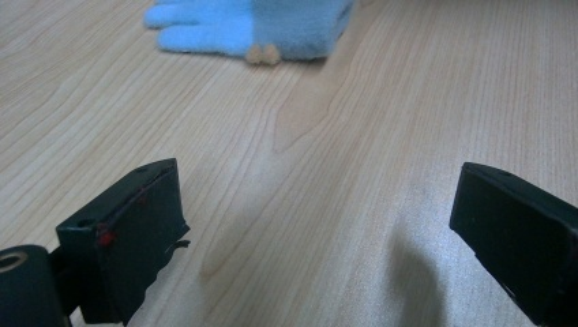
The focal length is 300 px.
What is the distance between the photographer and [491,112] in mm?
144

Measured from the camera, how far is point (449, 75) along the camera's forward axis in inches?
6.24

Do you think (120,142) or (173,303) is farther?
(120,142)

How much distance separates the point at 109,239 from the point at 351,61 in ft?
0.482

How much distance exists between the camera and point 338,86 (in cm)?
15.6

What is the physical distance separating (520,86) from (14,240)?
24.1cm

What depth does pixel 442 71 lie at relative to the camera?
160mm

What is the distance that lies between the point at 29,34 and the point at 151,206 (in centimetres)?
20.0

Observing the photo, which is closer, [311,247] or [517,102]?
[311,247]

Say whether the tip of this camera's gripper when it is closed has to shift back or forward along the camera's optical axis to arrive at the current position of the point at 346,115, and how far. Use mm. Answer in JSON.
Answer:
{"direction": "forward", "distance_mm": 32}

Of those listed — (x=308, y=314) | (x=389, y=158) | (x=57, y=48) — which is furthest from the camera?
(x=57, y=48)

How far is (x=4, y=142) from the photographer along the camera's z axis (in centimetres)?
14.2

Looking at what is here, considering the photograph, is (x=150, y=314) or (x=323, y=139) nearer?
(x=150, y=314)

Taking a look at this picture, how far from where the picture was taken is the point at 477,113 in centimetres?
14.3

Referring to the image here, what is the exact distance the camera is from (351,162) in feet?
0.427

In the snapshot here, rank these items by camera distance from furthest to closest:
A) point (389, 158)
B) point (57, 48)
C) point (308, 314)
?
point (57, 48)
point (389, 158)
point (308, 314)

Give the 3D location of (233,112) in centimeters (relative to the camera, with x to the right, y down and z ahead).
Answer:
(-2.8, -2.6, 14.8)

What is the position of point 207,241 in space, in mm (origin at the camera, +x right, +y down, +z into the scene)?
(-31, 30, 112)

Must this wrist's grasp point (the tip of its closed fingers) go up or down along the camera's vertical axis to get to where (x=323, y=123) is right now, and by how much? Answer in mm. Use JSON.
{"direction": "up", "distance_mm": 27}

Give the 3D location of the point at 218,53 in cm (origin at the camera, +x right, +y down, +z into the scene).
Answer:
(-4.1, -6.5, 17.3)

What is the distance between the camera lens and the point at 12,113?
0.152 m

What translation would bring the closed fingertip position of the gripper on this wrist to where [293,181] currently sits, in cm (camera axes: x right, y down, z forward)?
(-0.8, 0.0, 1.2)

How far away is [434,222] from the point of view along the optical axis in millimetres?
114

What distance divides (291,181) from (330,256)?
0.114 ft

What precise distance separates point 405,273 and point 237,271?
0.196 feet

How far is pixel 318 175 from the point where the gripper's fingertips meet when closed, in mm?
14
